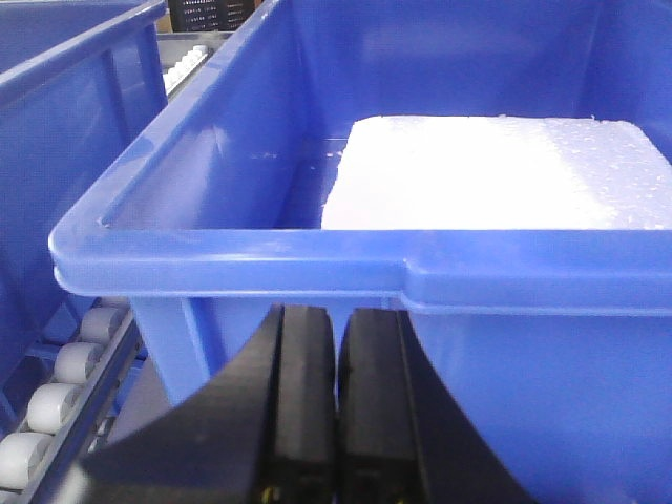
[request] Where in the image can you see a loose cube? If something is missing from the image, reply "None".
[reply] None
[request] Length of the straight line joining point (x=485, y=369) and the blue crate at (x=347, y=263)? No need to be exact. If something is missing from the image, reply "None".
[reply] 0.08 meters
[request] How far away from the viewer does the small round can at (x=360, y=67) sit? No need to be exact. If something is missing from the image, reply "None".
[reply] None
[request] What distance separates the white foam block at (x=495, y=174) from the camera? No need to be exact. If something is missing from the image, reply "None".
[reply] 0.38 meters
